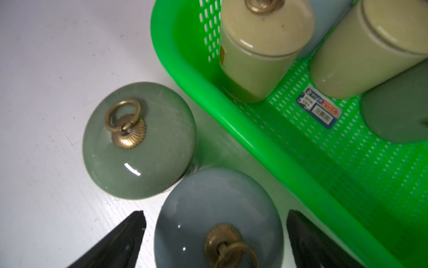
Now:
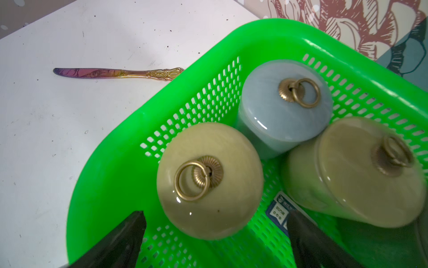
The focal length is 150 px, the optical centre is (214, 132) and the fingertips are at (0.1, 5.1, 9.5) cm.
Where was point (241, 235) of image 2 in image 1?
[274, 117]
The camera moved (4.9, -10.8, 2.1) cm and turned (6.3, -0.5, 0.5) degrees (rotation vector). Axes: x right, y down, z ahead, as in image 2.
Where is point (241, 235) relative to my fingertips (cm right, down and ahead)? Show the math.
In image 1: (274, 117)
Lens distortion: small, but non-square pixels can throw off triangulation
Depth by eye ≈ 17.6 cm
Right of the camera ≈ 3.2 cm
Down from the camera ≈ 11.2 cm
From the fingertips = (right, down, depth) - fingertips = (3.2, 11.2, 17.6) - (0.1, 5.1, 9.5) = (3.1, 6.1, 8.1) cm
If I closed now, would that point be between the fingertips? no
